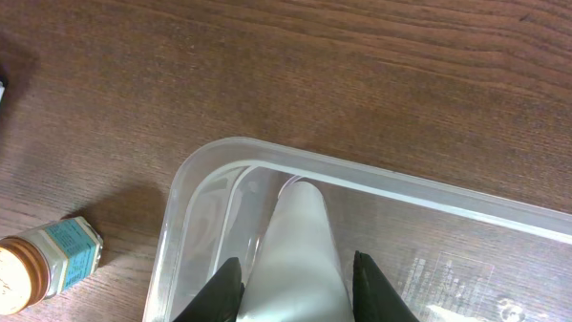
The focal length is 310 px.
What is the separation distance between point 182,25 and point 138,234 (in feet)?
0.444

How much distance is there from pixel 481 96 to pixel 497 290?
108 millimetres

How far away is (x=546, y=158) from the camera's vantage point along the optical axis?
16.3 cm

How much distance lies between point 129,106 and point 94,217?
0.079 meters

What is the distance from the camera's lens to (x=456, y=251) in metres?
0.173

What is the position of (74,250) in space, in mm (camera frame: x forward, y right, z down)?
(183, -127, 54)

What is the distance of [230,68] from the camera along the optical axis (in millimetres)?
183

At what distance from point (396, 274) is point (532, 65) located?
133 mm

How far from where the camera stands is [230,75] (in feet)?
0.600

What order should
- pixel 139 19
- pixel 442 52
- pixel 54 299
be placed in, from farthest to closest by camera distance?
pixel 54 299 → pixel 139 19 → pixel 442 52

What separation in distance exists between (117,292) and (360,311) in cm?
19.5

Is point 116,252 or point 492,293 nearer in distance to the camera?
point 492,293

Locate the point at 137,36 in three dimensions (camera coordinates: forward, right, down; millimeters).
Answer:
(189, -92, -77)

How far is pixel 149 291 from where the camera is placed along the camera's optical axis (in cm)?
20.3

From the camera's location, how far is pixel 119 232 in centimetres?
20.4

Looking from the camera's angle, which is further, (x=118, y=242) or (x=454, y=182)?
(x=118, y=242)

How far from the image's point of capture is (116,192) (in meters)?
0.202

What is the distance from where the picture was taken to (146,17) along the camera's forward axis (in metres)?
0.187

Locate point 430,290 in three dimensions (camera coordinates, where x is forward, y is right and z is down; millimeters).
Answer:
(178, 83, 75)

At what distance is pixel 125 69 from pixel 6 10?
93 millimetres

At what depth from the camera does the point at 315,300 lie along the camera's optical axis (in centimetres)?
7.2

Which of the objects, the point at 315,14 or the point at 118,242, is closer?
the point at 315,14

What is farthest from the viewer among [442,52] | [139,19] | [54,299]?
[54,299]
